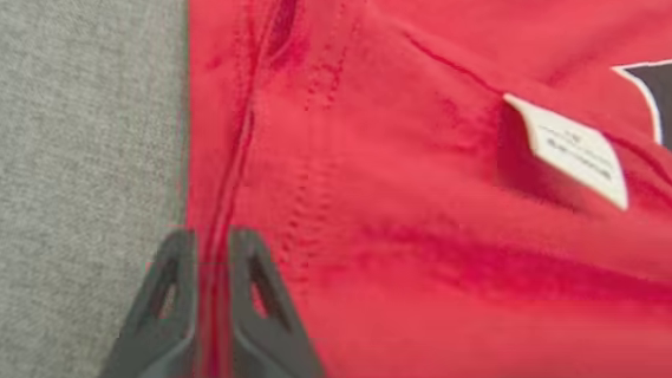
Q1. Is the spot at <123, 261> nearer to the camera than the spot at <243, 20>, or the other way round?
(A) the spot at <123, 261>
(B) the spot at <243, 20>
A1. A

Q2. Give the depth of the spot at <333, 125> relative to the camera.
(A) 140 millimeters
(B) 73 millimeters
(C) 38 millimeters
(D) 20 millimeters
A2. A

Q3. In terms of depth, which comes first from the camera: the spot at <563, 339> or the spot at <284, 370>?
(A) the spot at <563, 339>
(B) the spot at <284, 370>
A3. B

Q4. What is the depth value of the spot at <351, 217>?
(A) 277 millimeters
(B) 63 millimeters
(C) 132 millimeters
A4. C

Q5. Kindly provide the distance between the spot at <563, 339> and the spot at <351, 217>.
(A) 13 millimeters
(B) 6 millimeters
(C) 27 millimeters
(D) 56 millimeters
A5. D

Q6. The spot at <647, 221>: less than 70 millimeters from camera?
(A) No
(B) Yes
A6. A

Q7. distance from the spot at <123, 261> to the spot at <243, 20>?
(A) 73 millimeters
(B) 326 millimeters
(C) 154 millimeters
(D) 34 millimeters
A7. A

